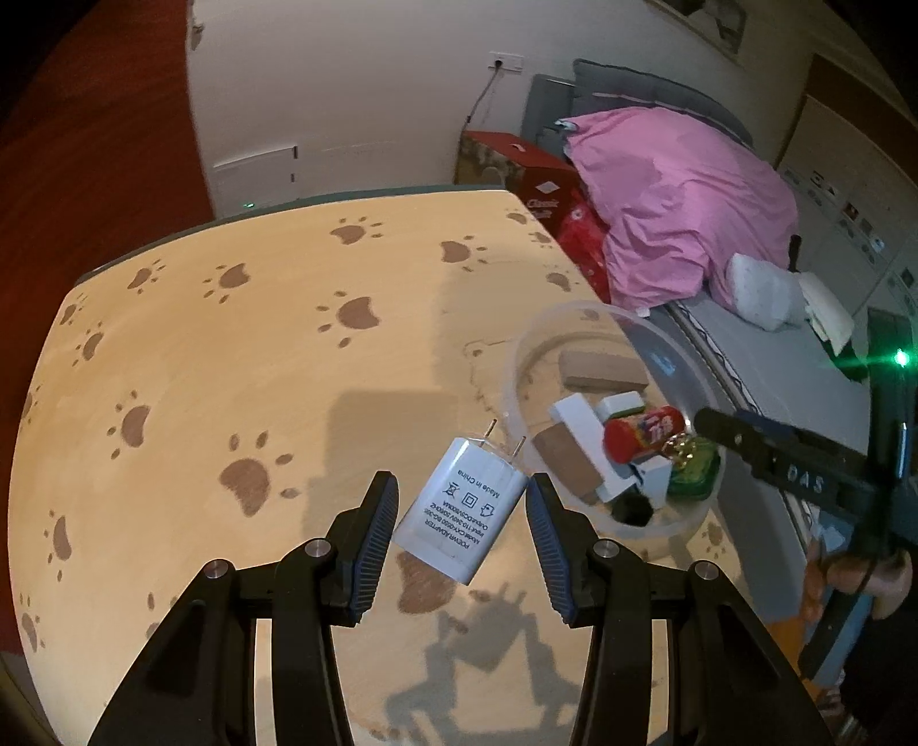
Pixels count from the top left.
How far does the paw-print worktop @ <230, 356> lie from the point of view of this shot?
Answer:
27.3 cm.
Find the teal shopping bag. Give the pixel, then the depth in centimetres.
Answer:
No teal shopping bag in this image.
